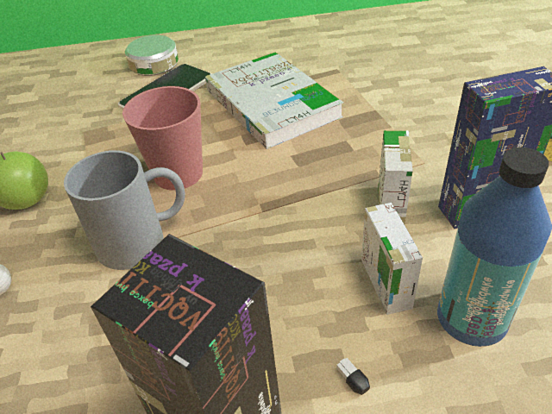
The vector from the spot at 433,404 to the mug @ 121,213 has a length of 33.6 cm.
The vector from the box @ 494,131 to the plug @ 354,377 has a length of 26.3 cm.
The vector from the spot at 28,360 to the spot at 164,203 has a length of 23.1 cm.
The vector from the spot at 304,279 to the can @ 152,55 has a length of 50.0 cm.
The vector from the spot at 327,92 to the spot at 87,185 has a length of 36.4 cm.
